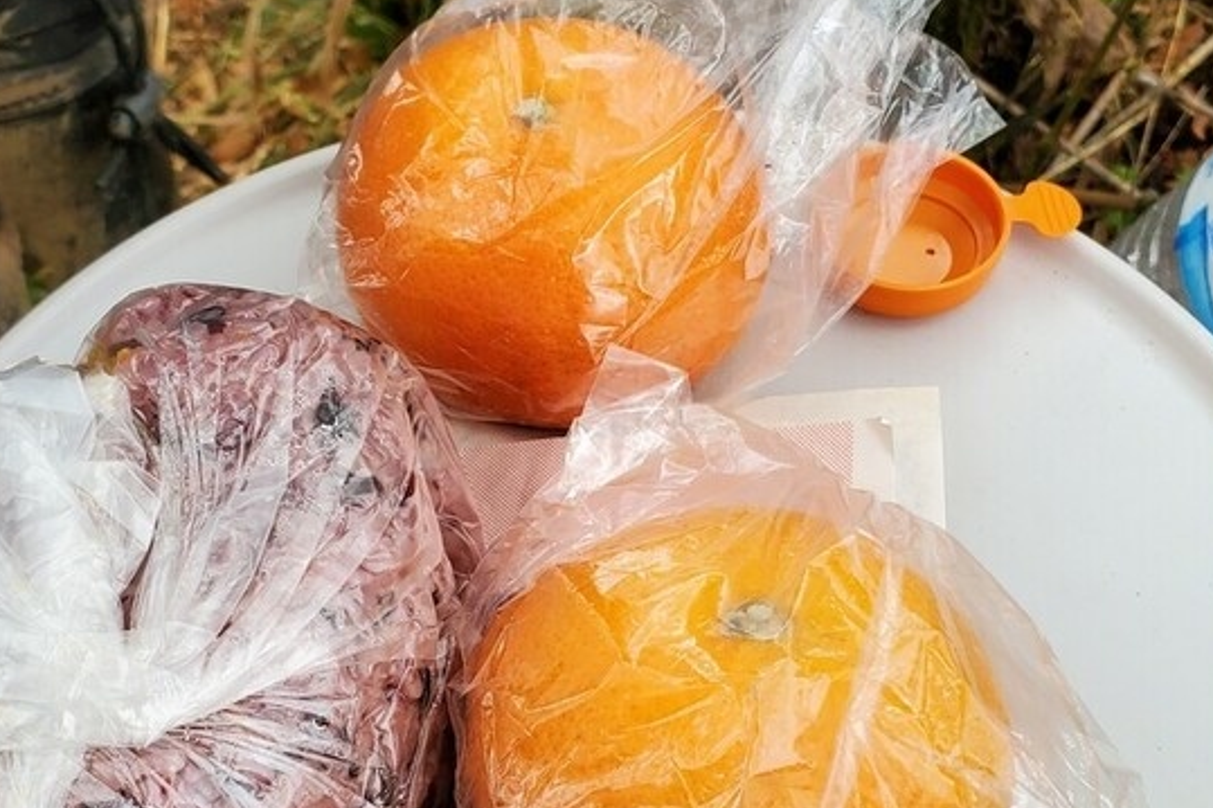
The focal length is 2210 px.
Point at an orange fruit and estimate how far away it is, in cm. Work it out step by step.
Location: (732, 757)
Opposite edges: (462, 732), (1004, 779)
Size in the image = √((1004 − 462)² + (779 − 732)²) = 544 px
Real size ≈ 7.1 cm
Distance = focal length × real size ÷ size in the image = 2210 × 7.1 ÷ 544 = 28.8 cm
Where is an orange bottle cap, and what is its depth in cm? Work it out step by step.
Location: (959, 237)
Opposite edges: (860, 304), (1052, 181)
Size in the image = √((1052 − 860)² + (304 − 181)²) = 228 px
Real size ≈ 4.0 cm
Distance = focal length × real size ÷ size in the image = 2210 × 4.0 ÷ 228 = 38.8 cm
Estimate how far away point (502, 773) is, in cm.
29.4
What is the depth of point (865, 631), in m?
0.29
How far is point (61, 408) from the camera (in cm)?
29.4
